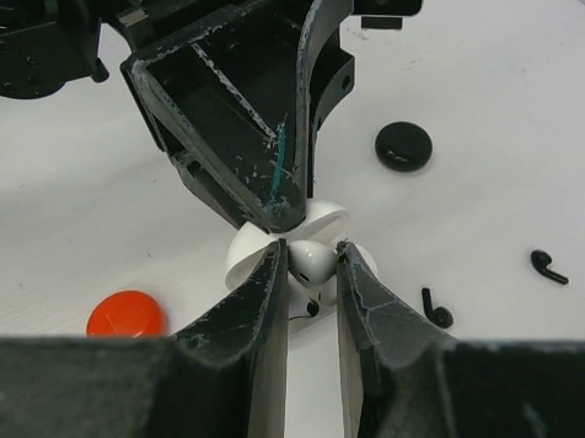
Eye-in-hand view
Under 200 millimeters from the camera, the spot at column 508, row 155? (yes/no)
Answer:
no
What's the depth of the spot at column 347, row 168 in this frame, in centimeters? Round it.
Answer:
41
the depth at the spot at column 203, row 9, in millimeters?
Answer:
184
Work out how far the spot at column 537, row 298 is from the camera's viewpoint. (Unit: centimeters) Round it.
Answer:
34
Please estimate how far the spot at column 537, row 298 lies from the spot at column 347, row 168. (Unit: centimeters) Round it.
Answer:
18
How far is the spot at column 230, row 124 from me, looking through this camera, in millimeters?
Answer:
168
